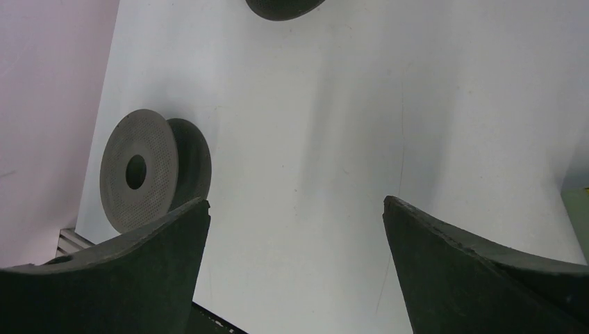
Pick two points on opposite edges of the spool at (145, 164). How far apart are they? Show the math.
Real span ≈ 19.9 cm
Endpoints: (100, 185), (204, 139)
Apparent span = √((204 - 100)² + (185 - 139)²) = 114 px
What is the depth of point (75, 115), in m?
0.683
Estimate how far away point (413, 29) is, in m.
0.339
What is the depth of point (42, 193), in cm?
65.4
